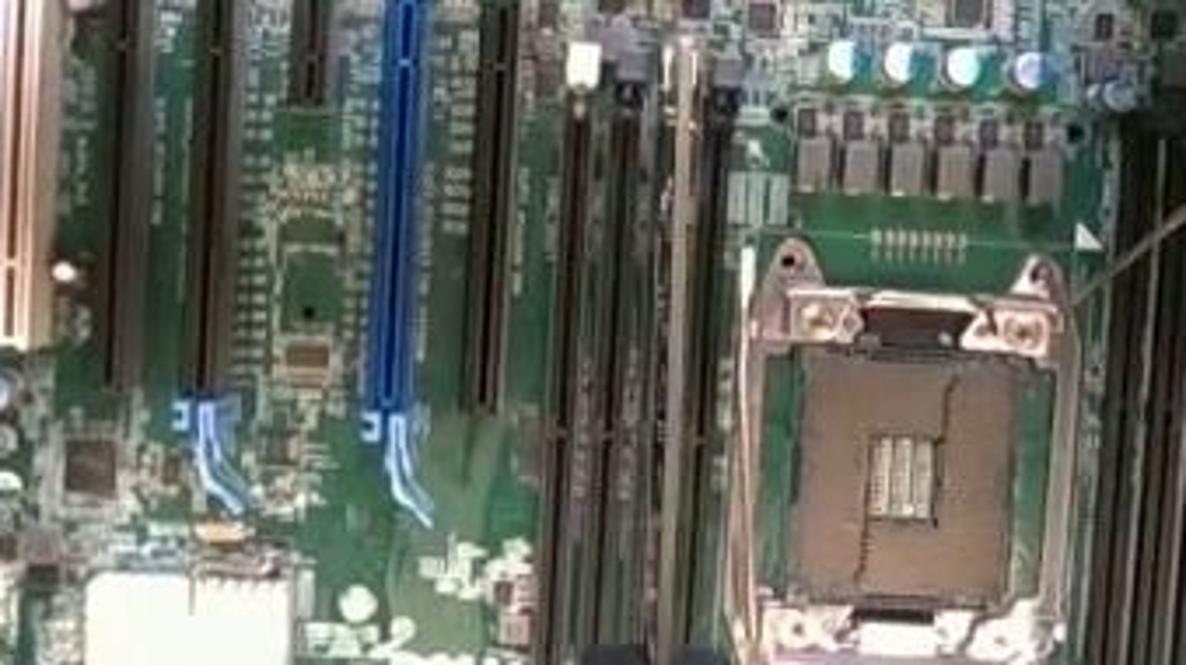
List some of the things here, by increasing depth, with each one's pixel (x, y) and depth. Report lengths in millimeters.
- black memory slot: [498, 78], 299 mm
- black memory slot: [708, 348], 305 mm
- black memory slot: [596, 554], 306 mm

